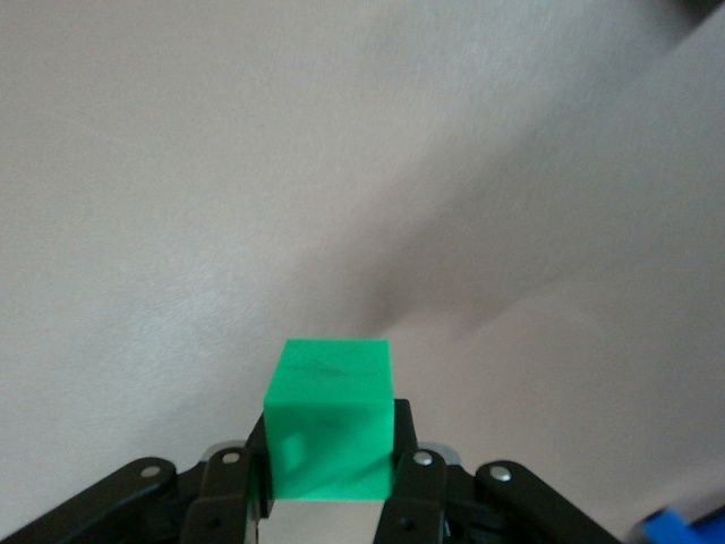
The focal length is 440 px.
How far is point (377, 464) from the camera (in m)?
0.118
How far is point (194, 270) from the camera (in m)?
0.217
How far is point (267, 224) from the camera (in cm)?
20.9
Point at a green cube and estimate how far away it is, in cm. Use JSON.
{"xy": [331, 419], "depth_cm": 11.4}
